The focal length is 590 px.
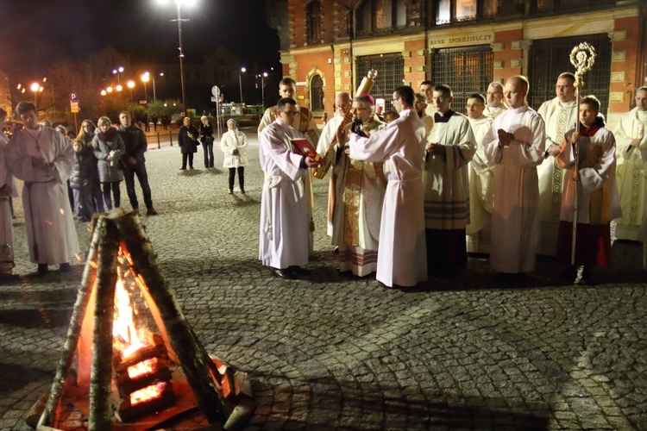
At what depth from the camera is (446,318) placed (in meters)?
5.57

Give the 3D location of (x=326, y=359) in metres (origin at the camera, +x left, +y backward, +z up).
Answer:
(-0.02, -4.77, -1.15)

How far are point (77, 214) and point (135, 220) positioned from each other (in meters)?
8.17

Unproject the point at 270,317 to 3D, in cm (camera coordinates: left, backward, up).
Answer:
(51, -572, -98)

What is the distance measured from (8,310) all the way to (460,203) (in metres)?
5.05

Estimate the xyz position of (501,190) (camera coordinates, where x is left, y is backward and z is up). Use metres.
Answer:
(-1.99, -6.64, 0.27)

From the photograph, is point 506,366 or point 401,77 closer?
point 506,366

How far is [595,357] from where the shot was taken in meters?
4.71

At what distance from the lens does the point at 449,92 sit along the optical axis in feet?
22.7

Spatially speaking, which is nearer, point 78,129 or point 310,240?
point 310,240

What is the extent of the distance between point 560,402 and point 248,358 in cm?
235

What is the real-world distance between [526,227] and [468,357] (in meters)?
2.39

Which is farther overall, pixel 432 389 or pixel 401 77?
pixel 401 77

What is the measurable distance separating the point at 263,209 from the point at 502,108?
11.7 feet

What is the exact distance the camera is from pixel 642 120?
8.19 m

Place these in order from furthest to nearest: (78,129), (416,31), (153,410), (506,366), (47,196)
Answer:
(78,129) → (416,31) → (47,196) → (506,366) → (153,410)

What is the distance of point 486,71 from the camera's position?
27.7 m

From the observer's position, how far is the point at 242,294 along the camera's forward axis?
6426 millimetres

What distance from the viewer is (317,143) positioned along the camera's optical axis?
7.93 meters

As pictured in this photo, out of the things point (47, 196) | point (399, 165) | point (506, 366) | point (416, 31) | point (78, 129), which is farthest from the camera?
point (78, 129)

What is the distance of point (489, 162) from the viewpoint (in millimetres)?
6785

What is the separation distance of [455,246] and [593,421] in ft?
11.1

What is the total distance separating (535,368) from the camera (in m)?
4.53
